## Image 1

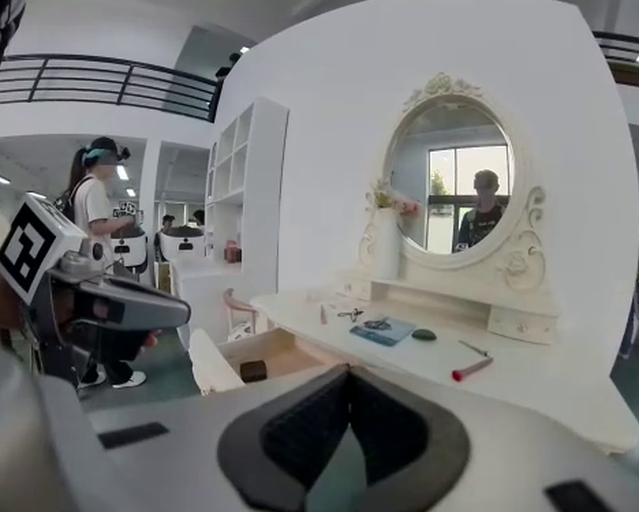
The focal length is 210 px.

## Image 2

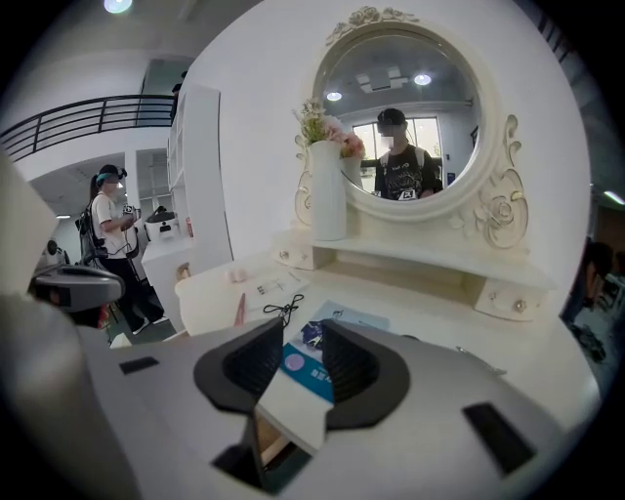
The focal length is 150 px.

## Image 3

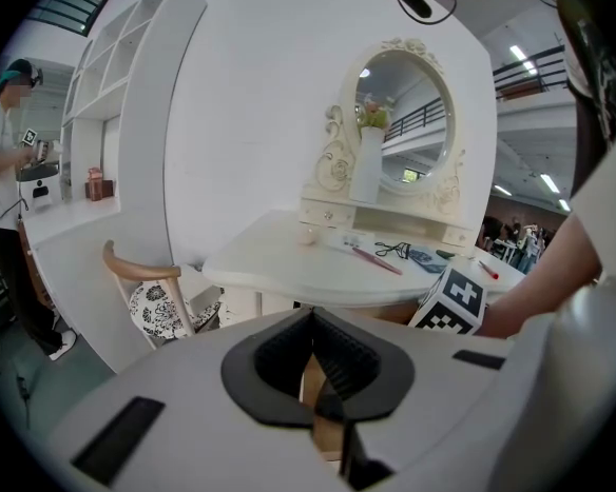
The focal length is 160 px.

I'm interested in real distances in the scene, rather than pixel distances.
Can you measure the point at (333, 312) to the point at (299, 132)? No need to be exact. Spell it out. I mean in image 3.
fifty-nine centimetres
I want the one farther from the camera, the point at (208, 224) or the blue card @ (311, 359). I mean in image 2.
the point at (208, 224)
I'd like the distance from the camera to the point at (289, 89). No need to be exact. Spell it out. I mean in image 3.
forty-two centimetres
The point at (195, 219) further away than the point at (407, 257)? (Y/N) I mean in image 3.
Y
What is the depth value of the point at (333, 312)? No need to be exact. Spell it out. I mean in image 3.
ten centimetres
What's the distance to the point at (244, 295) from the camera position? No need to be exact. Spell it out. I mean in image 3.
twenty-six centimetres
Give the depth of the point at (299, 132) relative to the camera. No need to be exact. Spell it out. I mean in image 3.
forty-nine centimetres
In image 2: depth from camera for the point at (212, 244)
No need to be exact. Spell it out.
ninety-four centimetres
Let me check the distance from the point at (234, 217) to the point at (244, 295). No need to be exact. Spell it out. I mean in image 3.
forty-seven centimetres
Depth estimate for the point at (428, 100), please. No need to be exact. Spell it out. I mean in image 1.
fifty-nine centimetres
